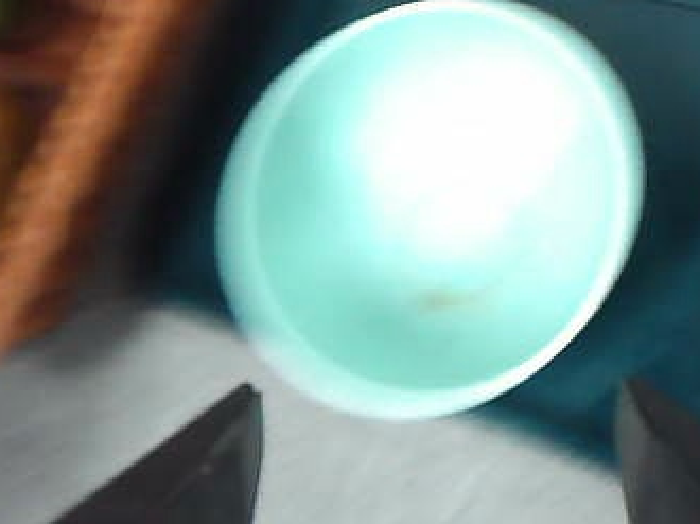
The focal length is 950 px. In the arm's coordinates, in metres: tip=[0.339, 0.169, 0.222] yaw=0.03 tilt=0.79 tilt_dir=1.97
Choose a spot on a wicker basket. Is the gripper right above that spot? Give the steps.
Wicker basket: at (13, 37)
Going straight down, the gripper lands at: (647, 488)
Offset right in the image ≈ -0.239 m
Offset up in the image ≈ 0.176 m
Image right, in the arm's axes = (cos(yaw), sin(yaw)) = (cos(0.03), sin(0.03)) = (1.000, 0.030)
Image up, in the arm's axes = (-sin(yaw), cos(yaw)) = (-0.030, 1.000)
Move = offset right · image right + offset up · image up = -0.239 · (1.000, 0.030) + 0.176 · (-0.030, 1.000) = (-0.244, 0.169) m
Target = tip + move = (0.339, 0.169) + (-0.244, 0.169) = (0.095, 0.338) m
Distance to move = √((-0.244)² + 0.169²) = 0.297 m
Lined up (within 0.02 m)? 0.297 ≥ 0.02, so no
